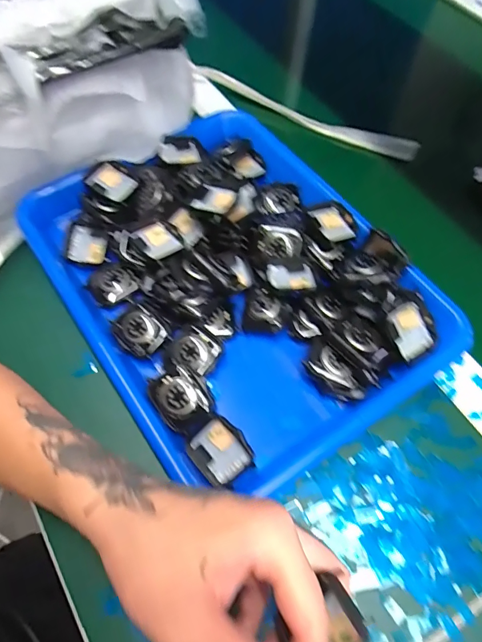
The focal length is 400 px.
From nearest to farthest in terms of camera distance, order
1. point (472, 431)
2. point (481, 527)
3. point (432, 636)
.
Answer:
point (432, 636) < point (481, 527) < point (472, 431)

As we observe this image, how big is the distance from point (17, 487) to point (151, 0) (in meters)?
0.355

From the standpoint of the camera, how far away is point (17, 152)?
0.335 meters

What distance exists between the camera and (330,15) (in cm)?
98.9

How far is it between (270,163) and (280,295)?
0.515 ft

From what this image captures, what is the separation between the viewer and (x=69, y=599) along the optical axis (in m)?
0.235

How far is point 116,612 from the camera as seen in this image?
0.236m

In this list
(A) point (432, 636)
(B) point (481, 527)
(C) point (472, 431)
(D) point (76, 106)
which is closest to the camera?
(A) point (432, 636)

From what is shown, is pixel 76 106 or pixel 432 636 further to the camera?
pixel 76 106

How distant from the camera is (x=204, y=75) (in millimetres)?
486

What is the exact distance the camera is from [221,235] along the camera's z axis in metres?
0.351

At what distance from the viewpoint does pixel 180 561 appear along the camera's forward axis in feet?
0.515

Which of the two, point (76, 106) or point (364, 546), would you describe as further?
point (76, 106)

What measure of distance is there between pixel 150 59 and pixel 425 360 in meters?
0.319

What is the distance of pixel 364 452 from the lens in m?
0.287

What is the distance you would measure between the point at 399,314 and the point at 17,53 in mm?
330

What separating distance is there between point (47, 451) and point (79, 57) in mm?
289

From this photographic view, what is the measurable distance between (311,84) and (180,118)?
40.03 inches

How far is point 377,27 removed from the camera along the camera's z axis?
1.195 meters

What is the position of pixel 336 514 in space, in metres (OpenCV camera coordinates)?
(0.067, 0.135, 0.268)

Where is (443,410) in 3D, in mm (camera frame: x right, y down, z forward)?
(156, 70, 305)

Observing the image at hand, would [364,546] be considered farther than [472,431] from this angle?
No

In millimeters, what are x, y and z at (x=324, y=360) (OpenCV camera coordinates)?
(62, 30, 298)
